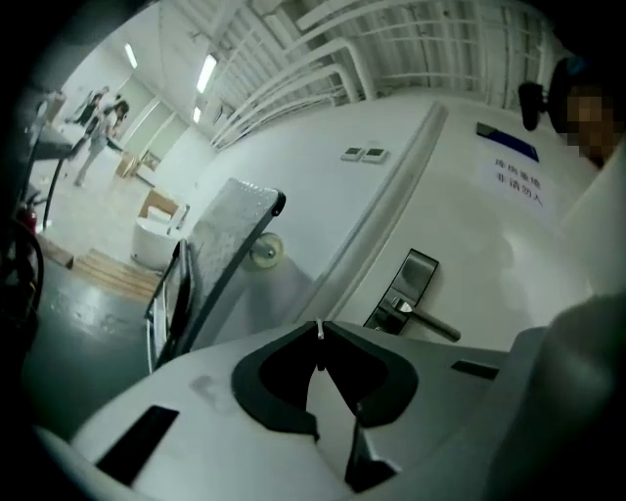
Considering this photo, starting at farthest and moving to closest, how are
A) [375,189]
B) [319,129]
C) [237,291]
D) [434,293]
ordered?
[319,129]
[237,291]
[375,189]
[434,293]

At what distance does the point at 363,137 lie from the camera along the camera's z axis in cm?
60.3

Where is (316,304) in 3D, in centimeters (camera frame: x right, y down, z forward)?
(0.3, 14.4, 38.0)

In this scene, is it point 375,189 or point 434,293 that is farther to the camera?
point 375,189

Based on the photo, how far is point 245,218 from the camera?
1.338 ft

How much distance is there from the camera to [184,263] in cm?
44.9

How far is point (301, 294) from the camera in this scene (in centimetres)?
43.8

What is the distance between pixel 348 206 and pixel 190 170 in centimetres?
558.8

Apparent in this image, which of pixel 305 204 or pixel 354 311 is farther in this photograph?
pixel 305 204

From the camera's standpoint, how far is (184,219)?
6.705 feet

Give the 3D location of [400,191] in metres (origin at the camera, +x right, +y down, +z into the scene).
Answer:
(0.247, -0.173, 0.379)

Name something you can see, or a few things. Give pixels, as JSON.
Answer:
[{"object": "key", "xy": [320, 331]}]

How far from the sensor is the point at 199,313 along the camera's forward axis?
1.127 feet

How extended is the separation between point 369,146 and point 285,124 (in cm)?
136.7

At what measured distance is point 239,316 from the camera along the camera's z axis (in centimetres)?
52.9

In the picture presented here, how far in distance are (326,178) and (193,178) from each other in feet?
17.61

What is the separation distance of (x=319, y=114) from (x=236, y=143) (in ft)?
8.72

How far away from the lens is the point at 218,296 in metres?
0.36
